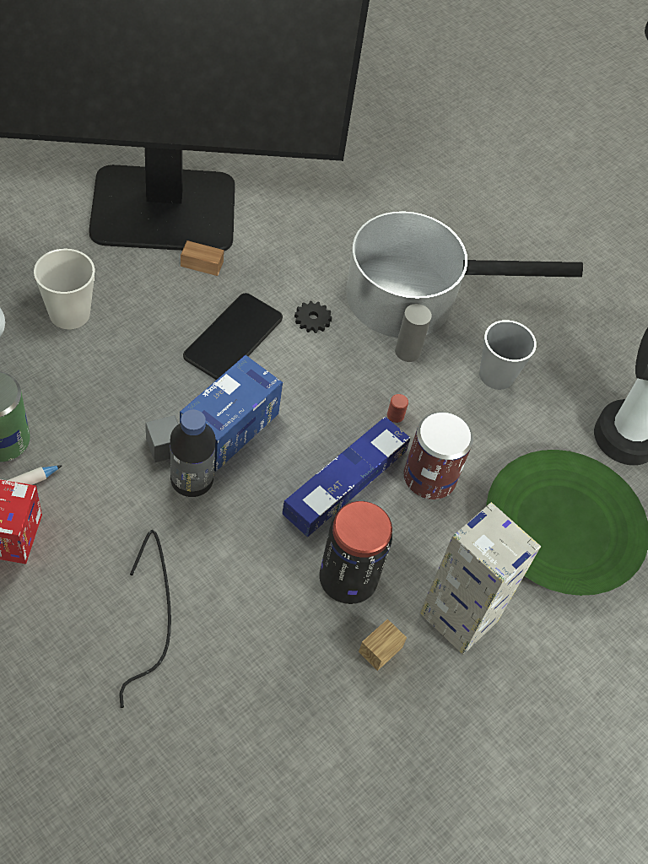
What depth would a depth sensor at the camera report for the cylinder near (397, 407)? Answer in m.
1.55m
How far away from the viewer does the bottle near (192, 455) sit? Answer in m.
1.39m
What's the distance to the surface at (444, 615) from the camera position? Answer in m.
1.37m
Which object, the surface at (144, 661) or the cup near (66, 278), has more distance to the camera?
the cup near (66, 278)
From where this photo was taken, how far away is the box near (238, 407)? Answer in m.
1.47m
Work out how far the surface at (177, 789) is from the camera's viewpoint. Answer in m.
1.26m
